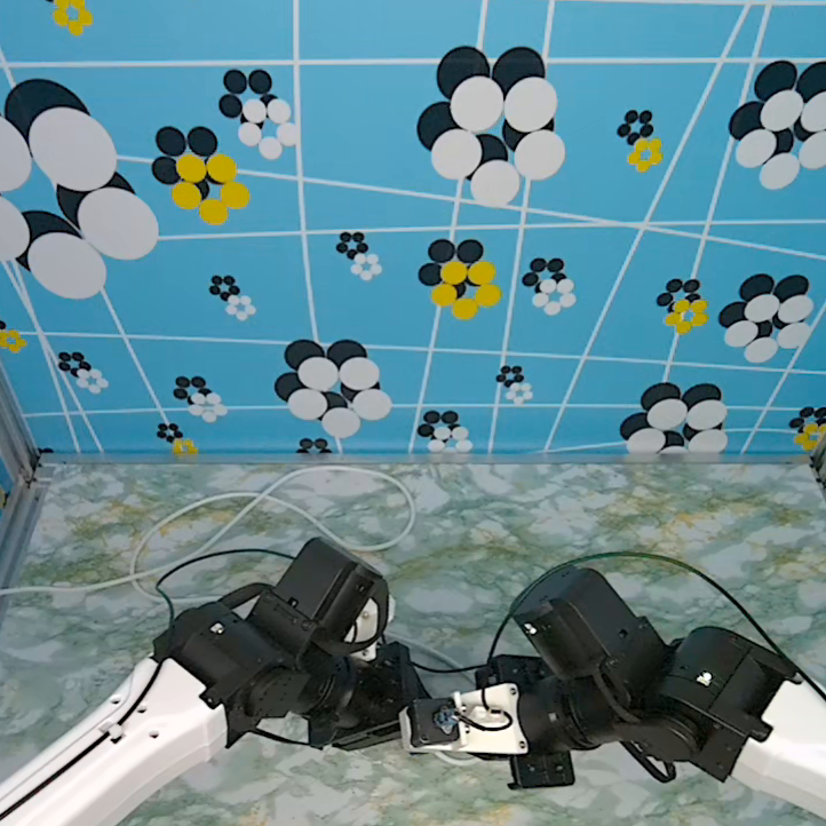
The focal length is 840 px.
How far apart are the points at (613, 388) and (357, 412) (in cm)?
36.5
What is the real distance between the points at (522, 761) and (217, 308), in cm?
71.6
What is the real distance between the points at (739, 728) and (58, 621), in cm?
83.5
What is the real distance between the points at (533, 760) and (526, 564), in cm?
49.6
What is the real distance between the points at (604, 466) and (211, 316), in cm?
59.1
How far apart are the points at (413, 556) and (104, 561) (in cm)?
41.0
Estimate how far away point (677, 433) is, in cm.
124.0
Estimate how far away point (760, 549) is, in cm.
112.5
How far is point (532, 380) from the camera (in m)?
1.18
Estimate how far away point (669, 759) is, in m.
0.52
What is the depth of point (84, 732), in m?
0.48
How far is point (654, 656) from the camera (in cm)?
56.4
